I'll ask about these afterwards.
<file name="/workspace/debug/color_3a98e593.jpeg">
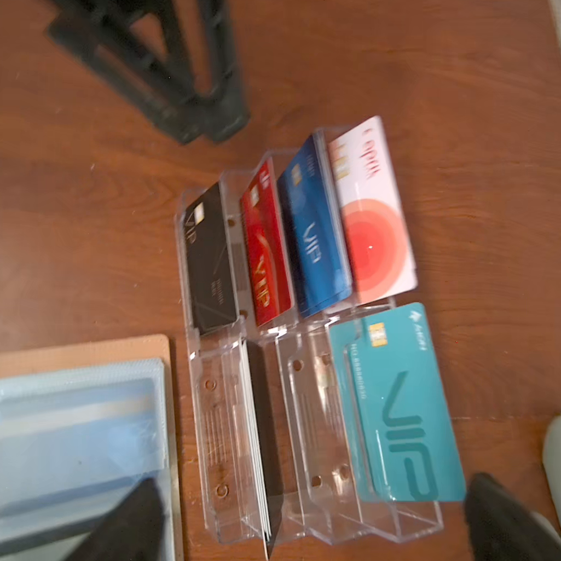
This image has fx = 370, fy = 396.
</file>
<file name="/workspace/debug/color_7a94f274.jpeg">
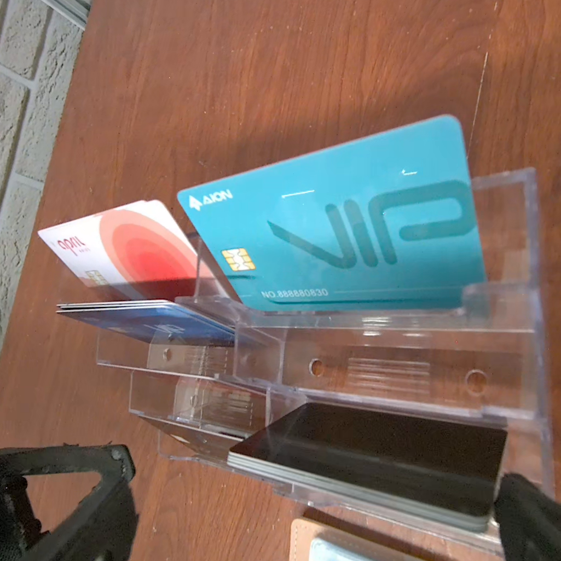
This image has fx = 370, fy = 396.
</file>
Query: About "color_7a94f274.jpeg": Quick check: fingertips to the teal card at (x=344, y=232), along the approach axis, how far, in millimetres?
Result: About 33 mm along the axis.
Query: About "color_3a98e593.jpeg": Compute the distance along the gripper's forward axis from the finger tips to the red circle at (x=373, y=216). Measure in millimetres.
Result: 134 mm in the pointing direction.
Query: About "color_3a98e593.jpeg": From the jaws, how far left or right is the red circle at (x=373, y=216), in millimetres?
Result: Roughly 35 mm right for the red circle at (x=373, y=216).
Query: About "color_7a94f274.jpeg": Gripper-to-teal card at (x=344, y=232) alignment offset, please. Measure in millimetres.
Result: Shift 10 mm right and 54 mm up.
